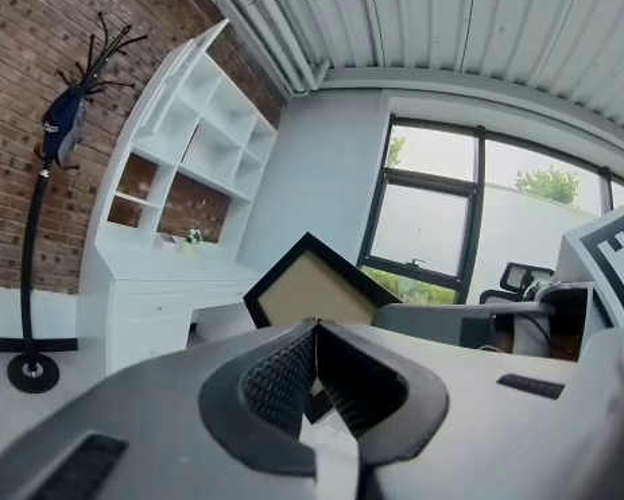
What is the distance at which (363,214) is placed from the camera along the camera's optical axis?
160.7cm

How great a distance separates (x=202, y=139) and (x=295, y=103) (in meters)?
1.279

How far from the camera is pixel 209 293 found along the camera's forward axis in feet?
3.255

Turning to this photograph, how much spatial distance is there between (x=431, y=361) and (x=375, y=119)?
2087mm

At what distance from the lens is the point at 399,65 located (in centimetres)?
143.5

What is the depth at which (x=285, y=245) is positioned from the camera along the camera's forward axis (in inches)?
70.81

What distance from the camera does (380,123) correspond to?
161.2 centimetres

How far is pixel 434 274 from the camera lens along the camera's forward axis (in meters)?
1.633

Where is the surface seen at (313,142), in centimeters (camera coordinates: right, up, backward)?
(1.1, 105.0, -181.4)

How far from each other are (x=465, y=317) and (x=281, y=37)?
2.108 meters

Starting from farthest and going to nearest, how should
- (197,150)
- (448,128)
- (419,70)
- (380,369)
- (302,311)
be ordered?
1. (448,128)
2. (419,70)
3. (197,150)
4. (302,311)
5. (380,369)

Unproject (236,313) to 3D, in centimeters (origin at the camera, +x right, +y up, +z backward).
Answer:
(-59.7, -51.3, -156.4)

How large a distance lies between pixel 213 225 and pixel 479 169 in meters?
2.506

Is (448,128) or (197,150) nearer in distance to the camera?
(197,150)

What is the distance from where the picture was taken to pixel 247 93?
1484mm

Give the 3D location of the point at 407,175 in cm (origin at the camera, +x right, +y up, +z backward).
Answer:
(91.7, 69.3, -175.0)

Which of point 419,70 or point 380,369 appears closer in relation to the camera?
point 380,369

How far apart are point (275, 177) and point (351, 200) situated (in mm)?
795

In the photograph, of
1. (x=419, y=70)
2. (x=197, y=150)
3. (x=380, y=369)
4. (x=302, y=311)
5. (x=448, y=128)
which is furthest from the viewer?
(x=448, y=128)

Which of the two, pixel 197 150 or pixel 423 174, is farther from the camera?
pixel 423 174

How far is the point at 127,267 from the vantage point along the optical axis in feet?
2.152

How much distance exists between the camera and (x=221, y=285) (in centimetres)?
106.2

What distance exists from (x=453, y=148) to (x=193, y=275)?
242.5 centimetres
